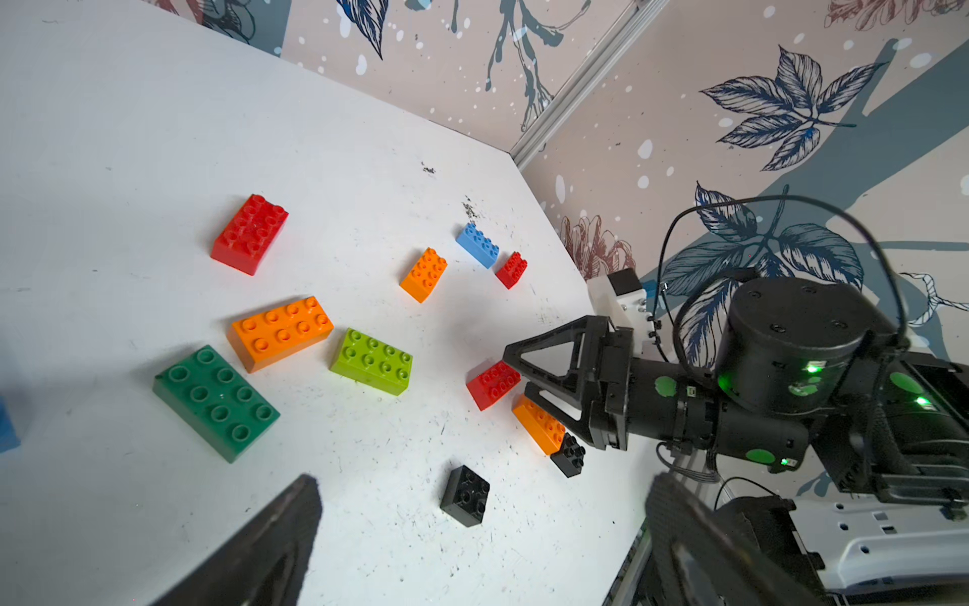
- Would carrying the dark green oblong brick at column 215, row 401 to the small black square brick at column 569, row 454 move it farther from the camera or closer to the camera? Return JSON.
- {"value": "farther"}
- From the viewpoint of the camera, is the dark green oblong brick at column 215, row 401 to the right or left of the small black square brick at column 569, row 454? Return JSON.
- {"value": "left"}
